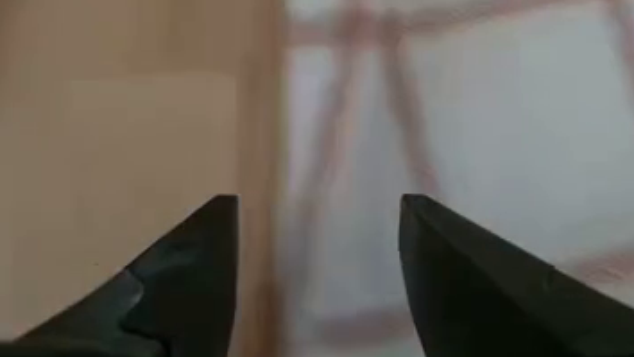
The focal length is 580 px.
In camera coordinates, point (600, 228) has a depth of 13 centimetres.
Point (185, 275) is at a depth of 7 centimetres.
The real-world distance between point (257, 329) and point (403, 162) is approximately 5 centimetres.
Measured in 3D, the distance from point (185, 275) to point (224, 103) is 7 centimetres.
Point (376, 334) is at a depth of 13 centimetres.
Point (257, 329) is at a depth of 13 centimetres.
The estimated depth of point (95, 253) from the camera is 13 centimetres.
